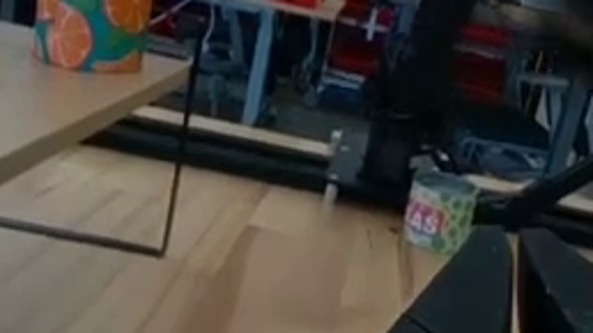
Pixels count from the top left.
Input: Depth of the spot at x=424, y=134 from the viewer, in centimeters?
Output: 76.6
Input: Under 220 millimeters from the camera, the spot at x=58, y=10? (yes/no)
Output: no
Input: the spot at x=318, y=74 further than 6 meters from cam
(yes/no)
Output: no
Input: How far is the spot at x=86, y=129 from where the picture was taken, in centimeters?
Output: 38.4
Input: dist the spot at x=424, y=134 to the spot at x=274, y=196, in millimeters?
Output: 164
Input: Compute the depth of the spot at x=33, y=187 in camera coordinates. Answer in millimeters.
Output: 689
